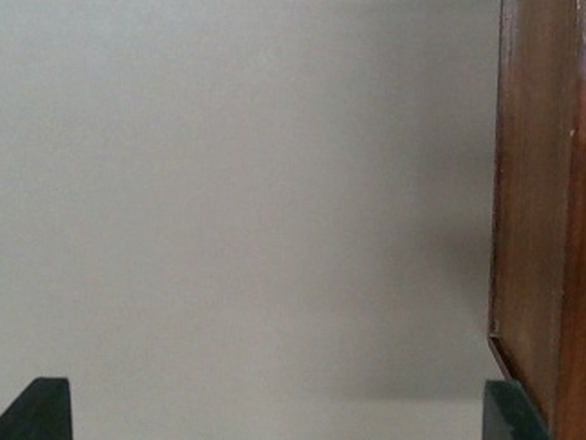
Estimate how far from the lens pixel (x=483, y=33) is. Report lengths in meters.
0.621 m.

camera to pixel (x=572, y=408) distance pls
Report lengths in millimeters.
476 mm.

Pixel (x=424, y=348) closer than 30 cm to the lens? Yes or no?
No.

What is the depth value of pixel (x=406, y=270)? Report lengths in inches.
26.8 in.

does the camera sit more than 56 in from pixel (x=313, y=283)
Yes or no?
No.

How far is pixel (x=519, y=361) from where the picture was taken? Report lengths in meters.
0.573 m.

